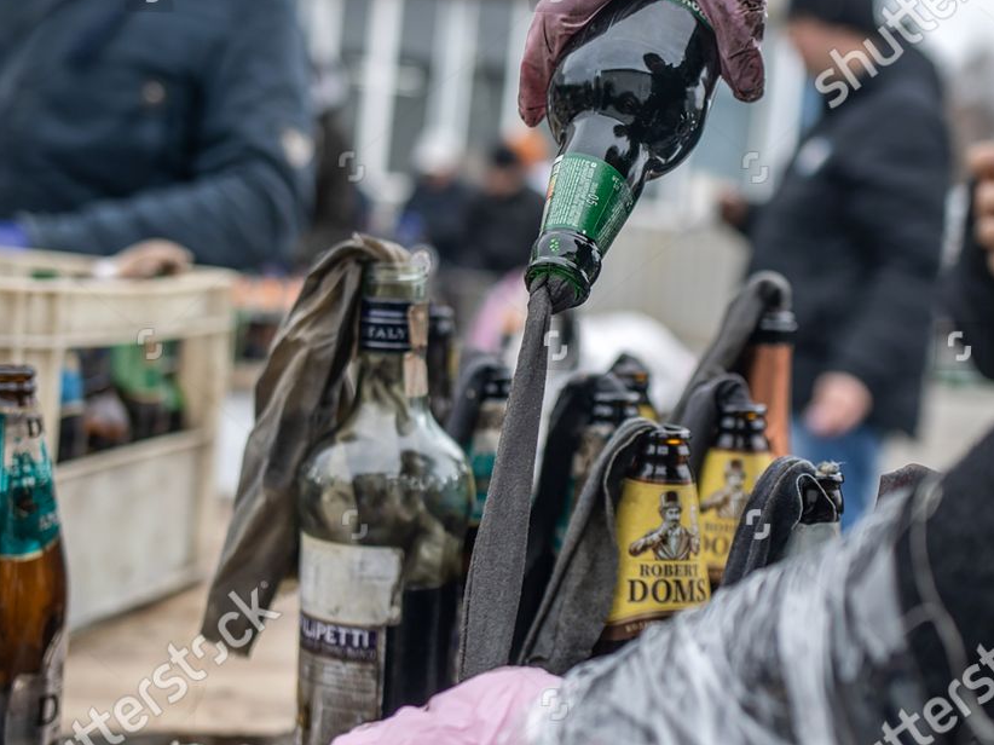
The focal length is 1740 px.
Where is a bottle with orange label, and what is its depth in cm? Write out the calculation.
Pixel: (654, 540)
Endpoints: (639, 636), (672, 426)
Span in the image = √((672 − 639)² + (636 − 426)²) = 213 px
True span ≈ 10.1 cm
Depth = focal length × true span ÷ span in the image = 1740 × 10.1 ÷ 213 = 82.5 cm
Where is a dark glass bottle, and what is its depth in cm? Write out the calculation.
Pixel: (382, 529)
Endpoints: (364, 721), (404, 265)
Span in the image = √((404 − 364)² + (721 − 265)²) = 458 px
True span ≈ 23.5 cm
Depth = focal length × true span ÷ span in the image = 1740 × 23.5 ÷ 458 = 89.3 cm
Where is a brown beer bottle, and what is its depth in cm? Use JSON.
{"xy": [0, 608], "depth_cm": 92.4}
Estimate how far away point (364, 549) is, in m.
0.871
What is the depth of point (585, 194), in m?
0.740
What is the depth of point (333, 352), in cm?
93.1
